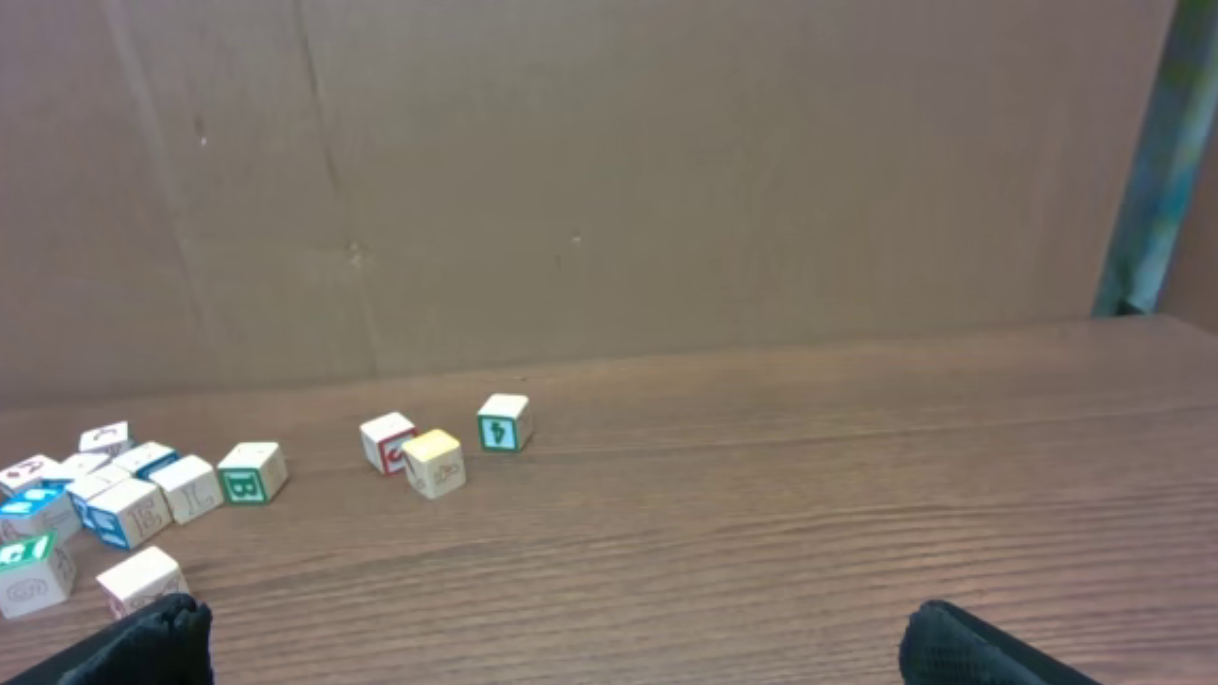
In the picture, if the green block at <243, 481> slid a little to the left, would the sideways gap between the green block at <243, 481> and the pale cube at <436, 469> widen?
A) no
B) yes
B)
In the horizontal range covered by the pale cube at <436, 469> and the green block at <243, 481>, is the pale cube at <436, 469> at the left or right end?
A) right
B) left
A)
